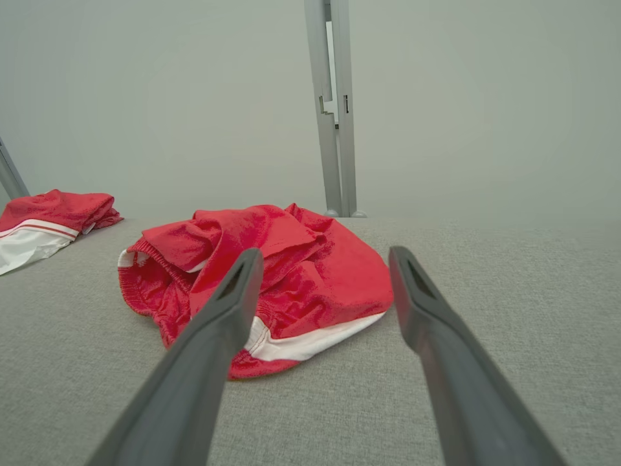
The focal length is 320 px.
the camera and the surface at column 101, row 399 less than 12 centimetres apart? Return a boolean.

False

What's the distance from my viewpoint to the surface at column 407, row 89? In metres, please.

Depth: 0.619 metres.

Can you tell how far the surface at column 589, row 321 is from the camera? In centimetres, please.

The camera is 24.3 centimetres from the surface at column 589, row 321.

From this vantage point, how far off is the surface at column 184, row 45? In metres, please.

It's 0.690 metres away.

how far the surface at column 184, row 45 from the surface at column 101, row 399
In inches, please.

~28.0 inches

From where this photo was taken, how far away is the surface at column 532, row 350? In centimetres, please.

Around 22.6 centimetres.

